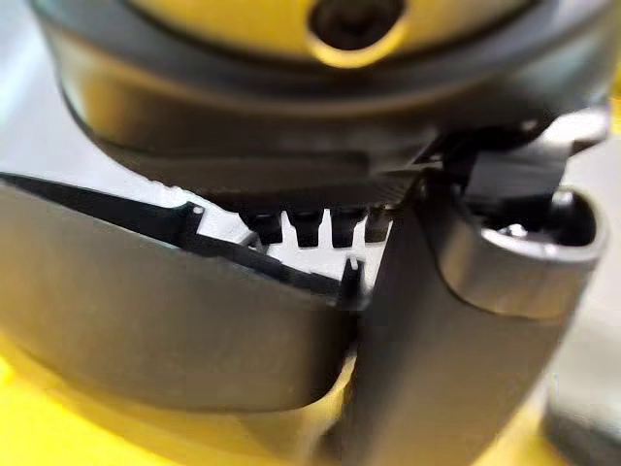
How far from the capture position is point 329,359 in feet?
0.260

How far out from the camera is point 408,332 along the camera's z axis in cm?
6.2

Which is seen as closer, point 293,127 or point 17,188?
point 293,127

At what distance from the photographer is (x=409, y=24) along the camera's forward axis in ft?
0.136

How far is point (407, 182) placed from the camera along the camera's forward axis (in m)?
0.067

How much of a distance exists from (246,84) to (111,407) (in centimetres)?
10.4

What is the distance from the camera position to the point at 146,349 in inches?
3.34

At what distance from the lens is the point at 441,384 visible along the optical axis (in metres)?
0.063

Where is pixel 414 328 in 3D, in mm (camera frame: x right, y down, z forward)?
(19, 17, 61)

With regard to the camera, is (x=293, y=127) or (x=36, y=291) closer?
(x=293, y=127)

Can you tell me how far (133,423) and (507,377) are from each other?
0.358ft

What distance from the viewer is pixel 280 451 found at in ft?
0.328

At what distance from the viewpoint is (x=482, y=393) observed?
0.063 m

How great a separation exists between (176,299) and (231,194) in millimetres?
33

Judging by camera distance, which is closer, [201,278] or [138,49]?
[138,49]

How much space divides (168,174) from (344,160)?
0.042 m

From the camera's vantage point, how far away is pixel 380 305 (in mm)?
68

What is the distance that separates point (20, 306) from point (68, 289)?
1.4 cm

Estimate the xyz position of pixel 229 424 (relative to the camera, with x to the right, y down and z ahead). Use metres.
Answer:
(-0.029, 0.055, 0.090)

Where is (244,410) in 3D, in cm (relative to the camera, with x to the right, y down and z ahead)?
(-2.3, 4.8, 8.5)

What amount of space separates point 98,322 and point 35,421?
0.029 metres
